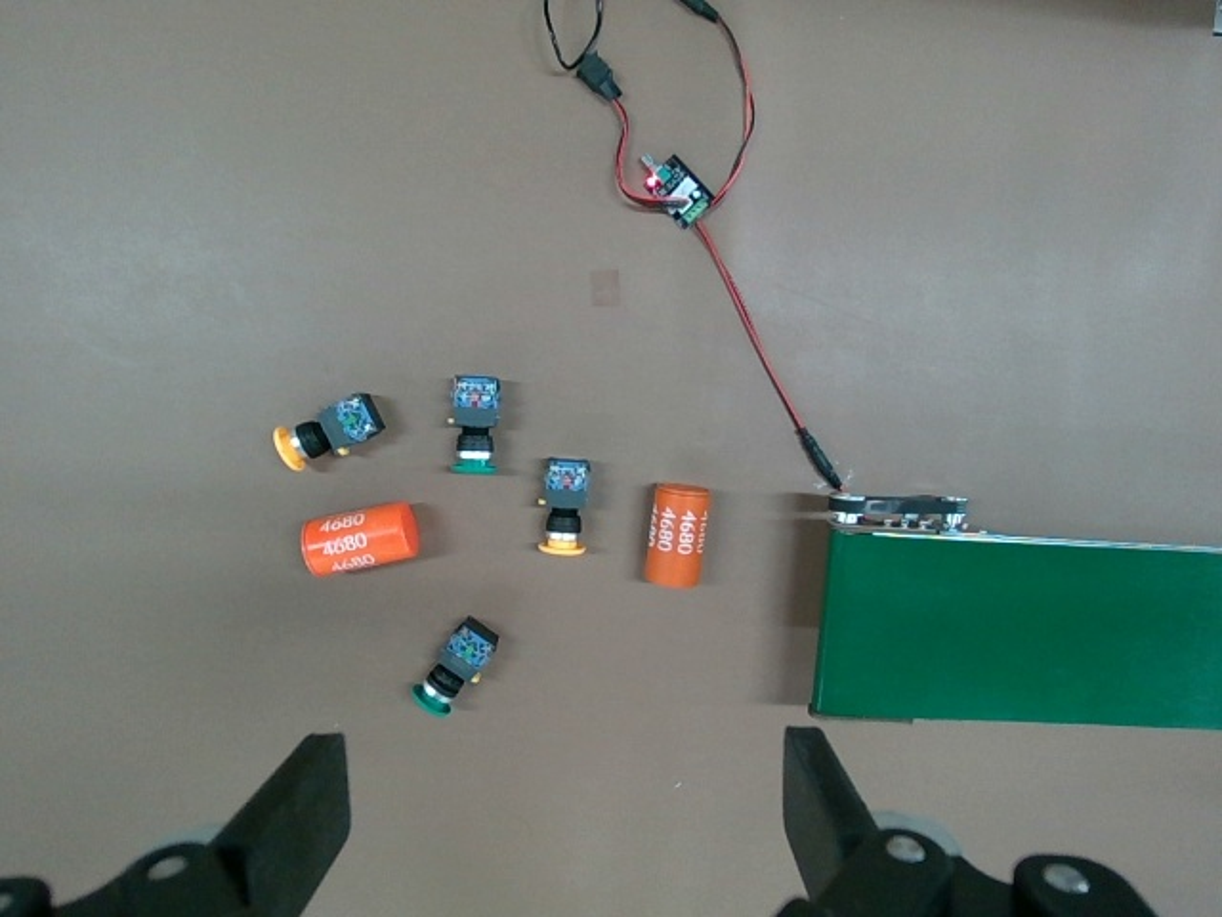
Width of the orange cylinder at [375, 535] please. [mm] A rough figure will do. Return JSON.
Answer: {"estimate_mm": 47}
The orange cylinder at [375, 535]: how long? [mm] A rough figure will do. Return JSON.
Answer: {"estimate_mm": 90}
